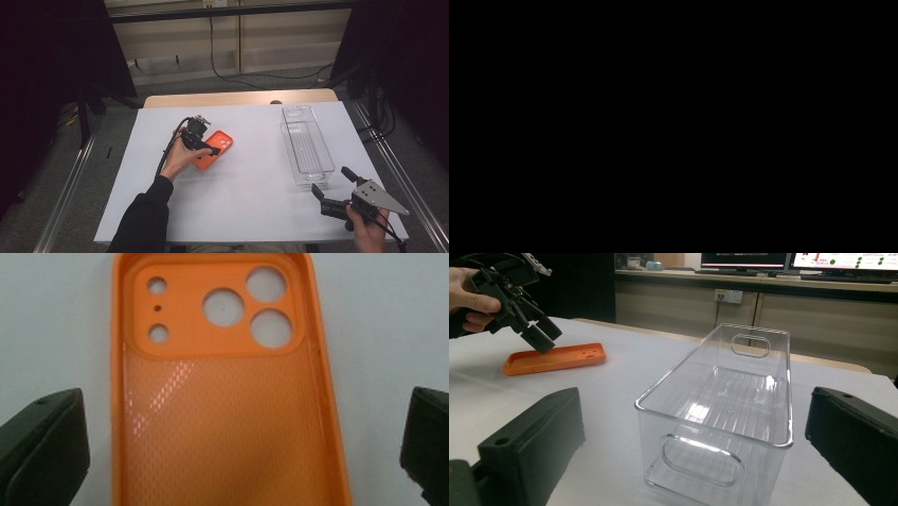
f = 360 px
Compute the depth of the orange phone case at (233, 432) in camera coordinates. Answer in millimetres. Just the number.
128
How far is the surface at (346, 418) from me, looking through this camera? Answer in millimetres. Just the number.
137
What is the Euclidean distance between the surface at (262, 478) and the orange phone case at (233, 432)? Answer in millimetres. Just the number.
19
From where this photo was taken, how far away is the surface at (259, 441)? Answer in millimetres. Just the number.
128
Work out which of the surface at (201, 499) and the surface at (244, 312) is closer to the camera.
surface at (201, 499)
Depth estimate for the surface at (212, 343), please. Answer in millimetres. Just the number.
137
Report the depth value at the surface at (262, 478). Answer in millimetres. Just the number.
125
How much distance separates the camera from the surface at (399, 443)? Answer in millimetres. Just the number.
137
